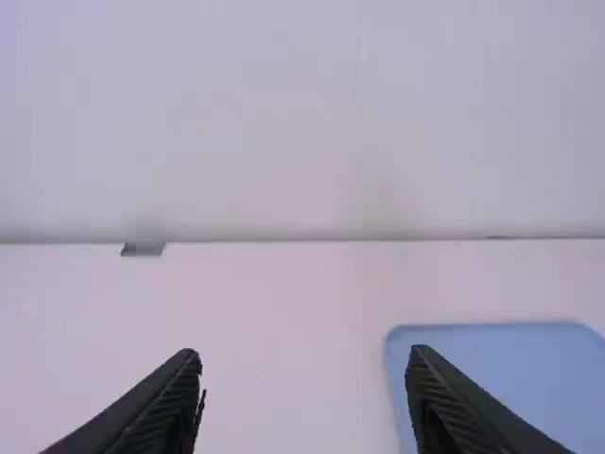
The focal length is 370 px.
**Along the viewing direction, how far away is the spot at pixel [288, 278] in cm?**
54.0

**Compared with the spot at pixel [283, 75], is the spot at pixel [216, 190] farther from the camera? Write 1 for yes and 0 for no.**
1

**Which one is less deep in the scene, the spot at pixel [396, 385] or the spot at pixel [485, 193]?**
spot at pixel [396, 385]

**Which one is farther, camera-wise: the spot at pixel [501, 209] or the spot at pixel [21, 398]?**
spot at pixel [501, 209]

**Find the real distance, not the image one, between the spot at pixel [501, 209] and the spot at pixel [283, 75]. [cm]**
39.6

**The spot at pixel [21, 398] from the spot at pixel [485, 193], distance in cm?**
65.5

